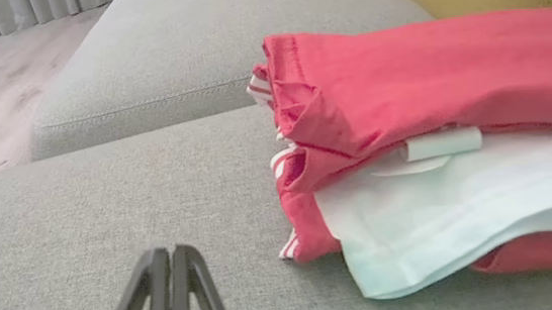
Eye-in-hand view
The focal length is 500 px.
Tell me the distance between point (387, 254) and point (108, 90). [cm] 52 cm.
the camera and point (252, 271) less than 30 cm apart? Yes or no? Yes.
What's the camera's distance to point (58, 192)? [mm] 329 mm.
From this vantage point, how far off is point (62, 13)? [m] 3.49 m.
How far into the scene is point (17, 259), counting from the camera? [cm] 26 cm.
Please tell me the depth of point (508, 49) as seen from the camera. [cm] 25 cm.
